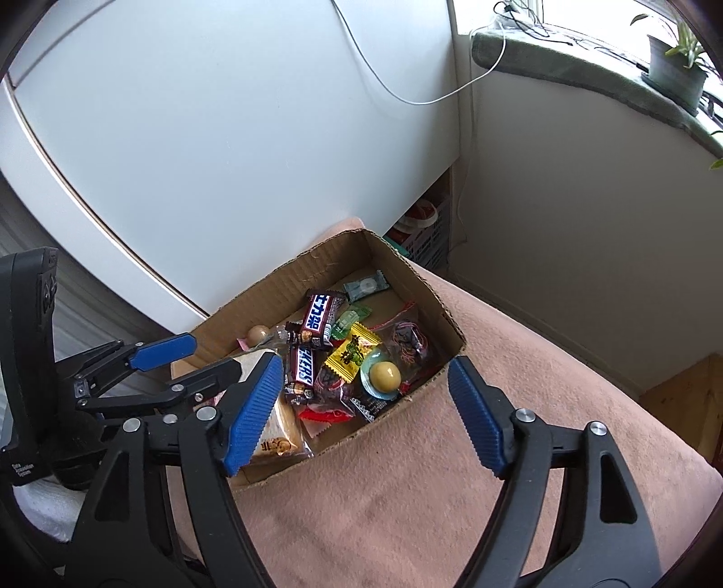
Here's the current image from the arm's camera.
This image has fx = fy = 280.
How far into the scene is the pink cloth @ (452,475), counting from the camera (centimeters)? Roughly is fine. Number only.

20

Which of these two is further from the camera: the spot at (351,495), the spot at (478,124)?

spot at (478,124)

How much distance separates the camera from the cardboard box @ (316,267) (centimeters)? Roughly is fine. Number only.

29

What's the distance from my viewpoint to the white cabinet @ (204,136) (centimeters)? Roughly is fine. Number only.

19

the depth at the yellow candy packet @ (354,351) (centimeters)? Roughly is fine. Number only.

23

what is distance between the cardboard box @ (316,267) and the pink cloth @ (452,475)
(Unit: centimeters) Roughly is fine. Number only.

25

